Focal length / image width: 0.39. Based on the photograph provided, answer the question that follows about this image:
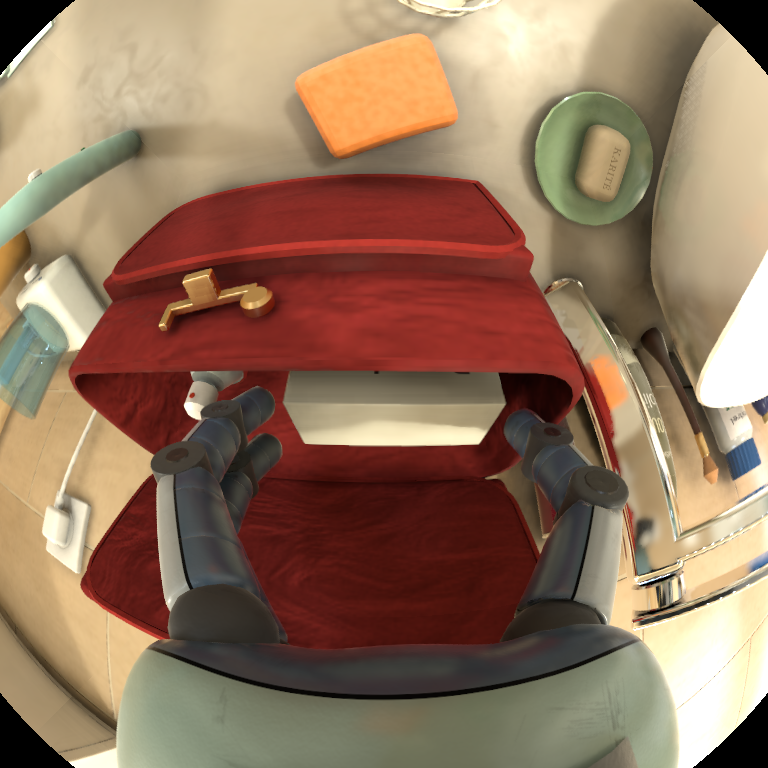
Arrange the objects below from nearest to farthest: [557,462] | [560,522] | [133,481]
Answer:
[560,522]
[557,462]
[133,481]

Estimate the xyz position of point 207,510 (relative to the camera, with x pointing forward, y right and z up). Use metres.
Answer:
(0.051, -0.037, -0.026)

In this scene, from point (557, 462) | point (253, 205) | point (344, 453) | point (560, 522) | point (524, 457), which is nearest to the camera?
point (560, 522)

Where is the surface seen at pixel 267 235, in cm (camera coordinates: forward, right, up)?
(11.1, -5.1, 6.5)

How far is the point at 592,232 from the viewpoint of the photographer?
19.2 centimetres

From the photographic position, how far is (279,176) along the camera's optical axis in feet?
0.553

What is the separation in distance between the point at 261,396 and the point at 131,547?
13.0 cm

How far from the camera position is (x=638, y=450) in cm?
14.1

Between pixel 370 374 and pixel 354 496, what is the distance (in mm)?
86

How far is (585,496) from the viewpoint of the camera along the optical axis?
6.5 centimetres

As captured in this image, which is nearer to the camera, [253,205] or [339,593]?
[339,593]

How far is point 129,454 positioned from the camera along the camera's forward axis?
23.5 cm

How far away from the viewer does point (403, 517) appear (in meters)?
0.153

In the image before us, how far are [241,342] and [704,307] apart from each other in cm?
24.4

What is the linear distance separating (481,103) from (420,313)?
16.7cm

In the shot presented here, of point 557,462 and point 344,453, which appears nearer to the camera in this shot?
point 557,462

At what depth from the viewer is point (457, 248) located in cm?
10.0

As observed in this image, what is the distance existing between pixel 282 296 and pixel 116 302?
0.107 meters

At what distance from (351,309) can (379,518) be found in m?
0.114

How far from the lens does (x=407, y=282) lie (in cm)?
10.8

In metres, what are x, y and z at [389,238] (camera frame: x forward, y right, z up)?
(0.104, 0.002, 0.055)

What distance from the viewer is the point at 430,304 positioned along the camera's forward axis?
0.329 ft

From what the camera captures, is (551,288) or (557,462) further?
(551,288)
